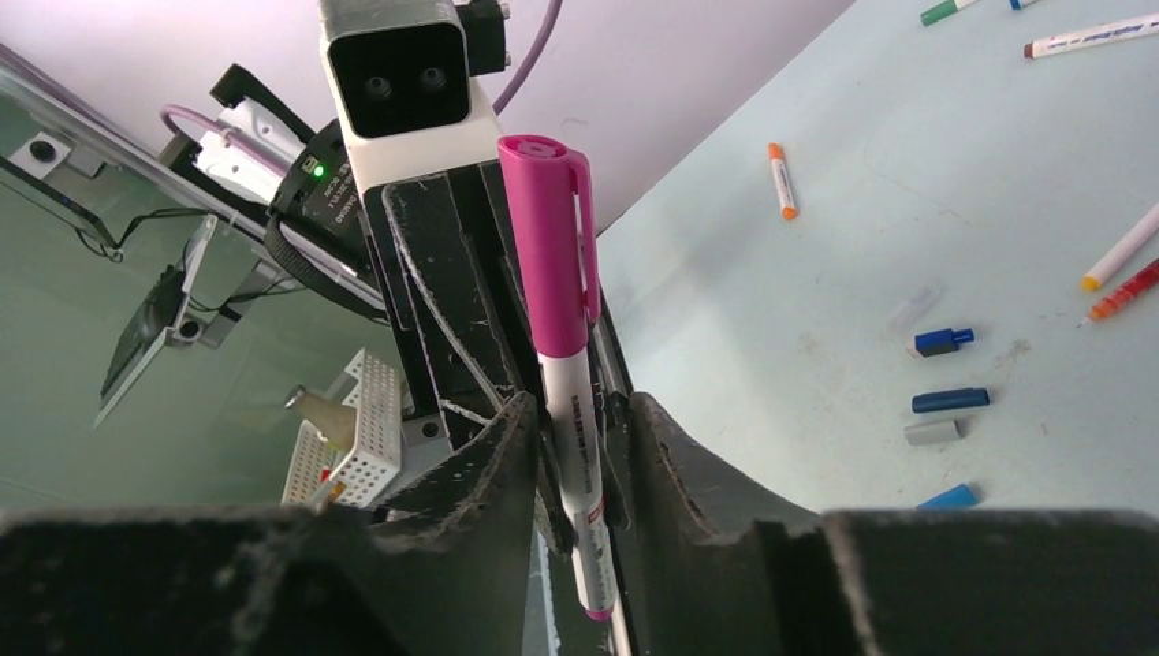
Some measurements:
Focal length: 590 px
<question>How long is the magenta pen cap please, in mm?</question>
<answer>40 mm</answer>
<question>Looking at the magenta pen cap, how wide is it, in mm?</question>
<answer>14 mm</answer>
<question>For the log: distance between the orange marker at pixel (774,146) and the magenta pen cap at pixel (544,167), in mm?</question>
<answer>616 mm</answer>
